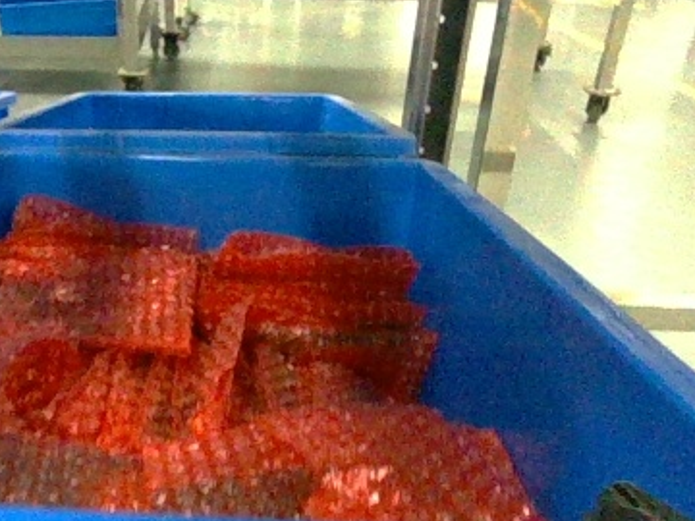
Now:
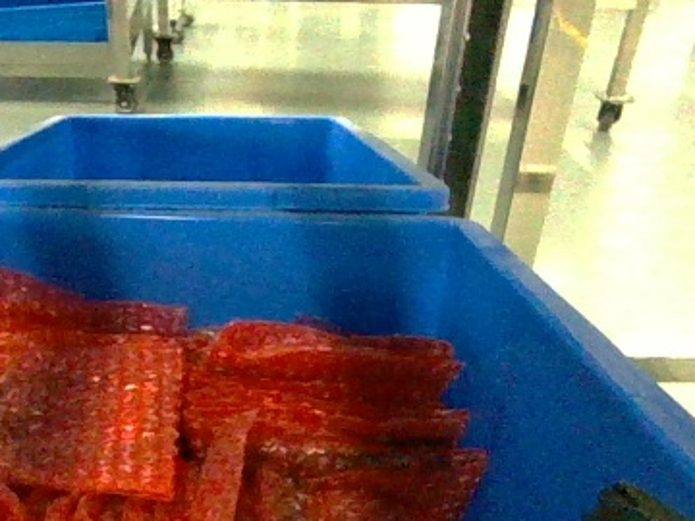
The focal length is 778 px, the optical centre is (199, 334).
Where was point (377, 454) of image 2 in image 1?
[350, 335]
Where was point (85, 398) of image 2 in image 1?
[119, 289]
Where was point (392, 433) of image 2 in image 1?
[364, 320]
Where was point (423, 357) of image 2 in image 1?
[388, 261]
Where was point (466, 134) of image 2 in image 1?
[441, 107]
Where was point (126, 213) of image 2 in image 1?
[148, 155]
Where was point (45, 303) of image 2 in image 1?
[83, 226]
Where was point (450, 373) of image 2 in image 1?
[410, 273]
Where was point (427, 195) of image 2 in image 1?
[398, 142]
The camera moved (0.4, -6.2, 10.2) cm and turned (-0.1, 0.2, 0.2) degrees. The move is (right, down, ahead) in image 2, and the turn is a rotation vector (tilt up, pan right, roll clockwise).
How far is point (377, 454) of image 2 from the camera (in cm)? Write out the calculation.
Match in image 1: (350, 335)
Lens distortion: small
Corrected for the turn = (350, 335) rotated by (0.1, -0.2, -0.2) degrees = (347, 333)
Parallax in y = 333 - 454 = -121 px
Pixels from centre = 333 - 334 = -1 px
Depth = (focal length * move down - pixels from centre * move ahead) / parallax = (778 * (-6.2) - (-1) * 10.2) / (-121) = (-4823.6 - (-10.2)) / (-121) = -4813.4 / (-121) = 39.8 cm
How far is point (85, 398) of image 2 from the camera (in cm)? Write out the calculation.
Match in image 1: (119, 289)
Lens distortion: small
Corrected for the turn = (119, 289) rotated by (0.1, -0.2, -0.2) degrees = (116, 288)
Parallax in y = 288 - 398 = -110 px
Pixels from centre = 288 - 334 = -46 px
Depth = (focal length * move down - pixels from centre * move ahead) / parallax = (778 * (-6.2) - (-46) * 10.2) / (-110) = (-4823.6 - (-469.2)) / (-110) = -4354.4 / (-110) = 39.6 cm
